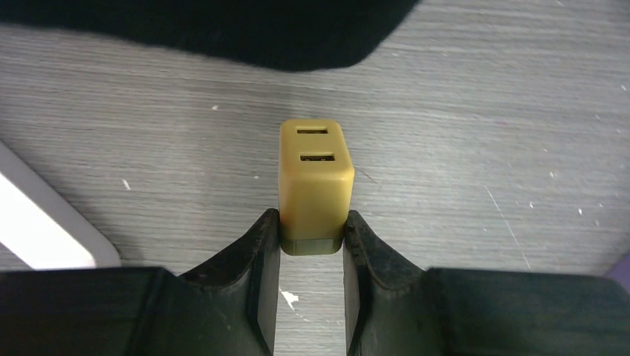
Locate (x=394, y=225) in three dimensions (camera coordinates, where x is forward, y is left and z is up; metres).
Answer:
(0.201, -0.050, -0.028)

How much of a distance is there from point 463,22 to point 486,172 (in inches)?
3.47

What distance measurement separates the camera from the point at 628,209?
0.681 feet

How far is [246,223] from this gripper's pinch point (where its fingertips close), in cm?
6.1

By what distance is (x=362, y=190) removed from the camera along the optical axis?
0.194 meters

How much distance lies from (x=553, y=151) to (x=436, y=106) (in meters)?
0.082

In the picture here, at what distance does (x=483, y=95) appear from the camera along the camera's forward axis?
185 mm

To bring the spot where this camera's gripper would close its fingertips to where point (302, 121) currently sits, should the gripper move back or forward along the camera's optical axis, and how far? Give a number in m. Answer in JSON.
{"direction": "back", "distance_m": 0.019}

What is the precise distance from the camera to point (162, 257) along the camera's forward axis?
0.198 metres

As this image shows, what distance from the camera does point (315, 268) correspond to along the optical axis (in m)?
0.205

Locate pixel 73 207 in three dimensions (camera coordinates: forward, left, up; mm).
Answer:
(187, 142, -16)

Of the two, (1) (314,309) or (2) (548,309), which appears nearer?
(2) (548,309)

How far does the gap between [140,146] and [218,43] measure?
73mm

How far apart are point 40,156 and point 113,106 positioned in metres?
0.052

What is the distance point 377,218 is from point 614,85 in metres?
0.160

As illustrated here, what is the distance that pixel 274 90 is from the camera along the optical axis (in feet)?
0.586

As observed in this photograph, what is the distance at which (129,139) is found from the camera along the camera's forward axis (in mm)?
180

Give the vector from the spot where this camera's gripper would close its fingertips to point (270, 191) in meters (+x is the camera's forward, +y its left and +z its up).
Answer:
(0.042, 0.024, 0.011)

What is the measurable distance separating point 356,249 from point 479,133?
135mm

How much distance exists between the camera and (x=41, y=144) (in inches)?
6.99

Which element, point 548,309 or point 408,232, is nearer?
point 548,309

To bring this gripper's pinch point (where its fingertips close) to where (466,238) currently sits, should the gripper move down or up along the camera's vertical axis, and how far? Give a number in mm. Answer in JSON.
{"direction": "down", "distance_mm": 20}

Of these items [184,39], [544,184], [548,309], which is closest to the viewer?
[548,309]

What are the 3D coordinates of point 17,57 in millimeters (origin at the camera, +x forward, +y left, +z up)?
(167, 156, 65)

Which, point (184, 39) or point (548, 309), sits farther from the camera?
point (184, 39)

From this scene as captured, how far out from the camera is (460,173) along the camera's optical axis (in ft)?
0.641

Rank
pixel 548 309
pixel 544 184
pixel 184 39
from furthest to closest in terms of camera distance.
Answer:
pixel 544 184 > pixel 184 39 > pixel 548 309
